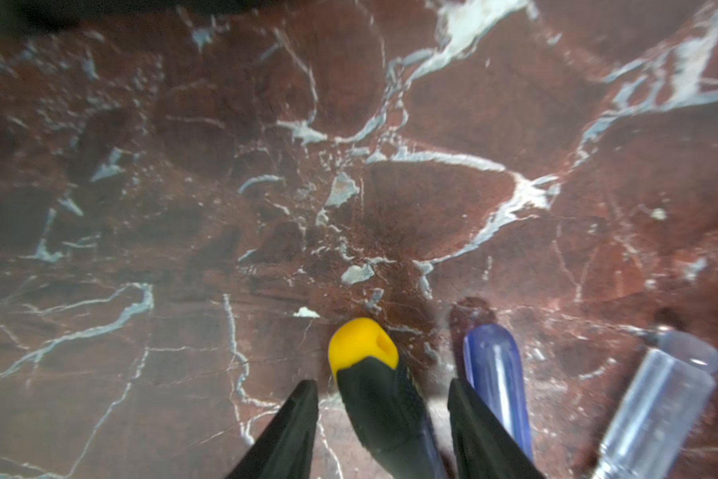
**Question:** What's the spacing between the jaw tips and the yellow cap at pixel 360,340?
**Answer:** About 2.1 cm

